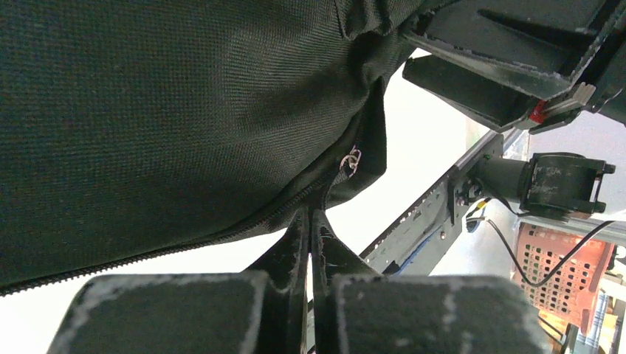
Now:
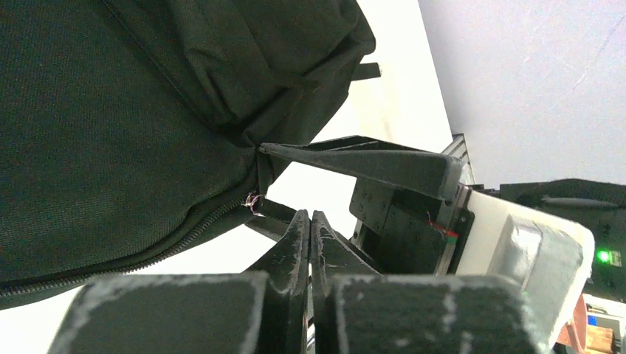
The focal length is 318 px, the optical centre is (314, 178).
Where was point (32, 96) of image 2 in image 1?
out of view
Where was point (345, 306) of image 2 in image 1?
on the gripper
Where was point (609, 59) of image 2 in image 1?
out of view
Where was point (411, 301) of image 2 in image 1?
on the gripper
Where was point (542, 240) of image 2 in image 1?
out of view
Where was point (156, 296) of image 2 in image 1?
on the gripper
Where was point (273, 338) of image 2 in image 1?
on the gripper
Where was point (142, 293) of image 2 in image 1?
on the gripper
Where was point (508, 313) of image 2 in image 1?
on the gripper
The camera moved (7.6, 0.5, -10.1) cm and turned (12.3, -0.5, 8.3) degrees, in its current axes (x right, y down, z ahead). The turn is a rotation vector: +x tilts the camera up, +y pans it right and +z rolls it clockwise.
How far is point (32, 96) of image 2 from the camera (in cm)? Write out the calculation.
In image 1: out of view, so can't triangulate
Depth by eye: about 15.9 cm
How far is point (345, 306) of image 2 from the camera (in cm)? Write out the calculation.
In image 1: it moves with the camera, so can't triangulate
Depth by eye: about 3.2 cm
